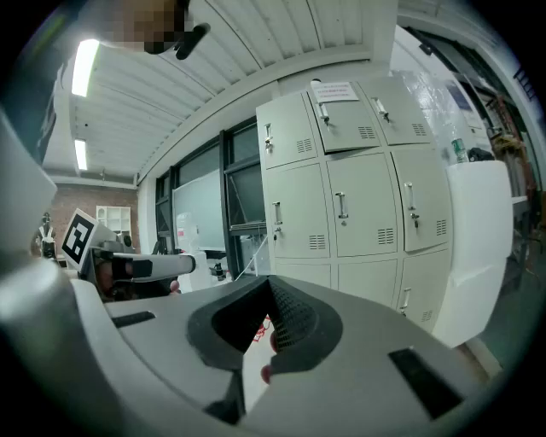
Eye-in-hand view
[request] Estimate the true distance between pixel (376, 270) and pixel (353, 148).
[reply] 530 mm.
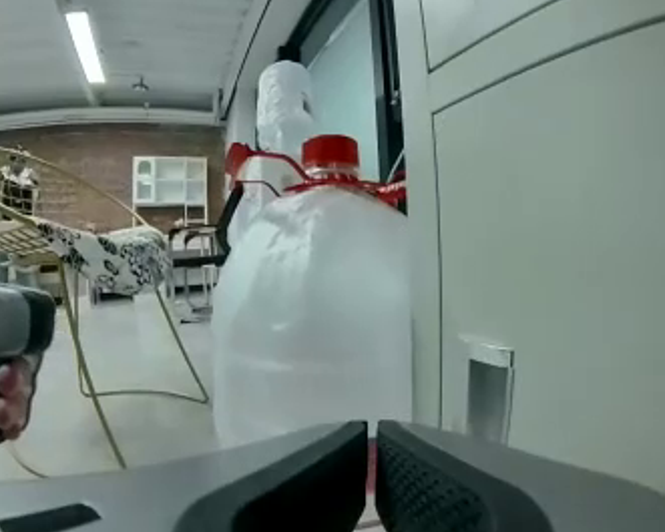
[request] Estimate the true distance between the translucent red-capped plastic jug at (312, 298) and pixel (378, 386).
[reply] 84 mm.
